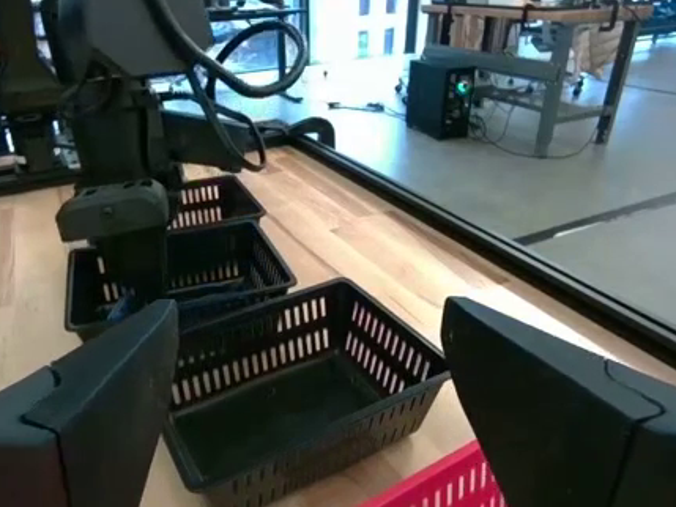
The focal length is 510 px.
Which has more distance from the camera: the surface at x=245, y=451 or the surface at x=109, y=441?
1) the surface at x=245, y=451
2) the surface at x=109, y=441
1
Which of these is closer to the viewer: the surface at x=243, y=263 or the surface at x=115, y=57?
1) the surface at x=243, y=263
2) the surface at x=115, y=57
2
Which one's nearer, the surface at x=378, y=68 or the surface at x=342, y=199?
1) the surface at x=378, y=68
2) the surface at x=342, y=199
2
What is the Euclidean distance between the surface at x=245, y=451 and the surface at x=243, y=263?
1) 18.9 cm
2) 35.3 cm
1
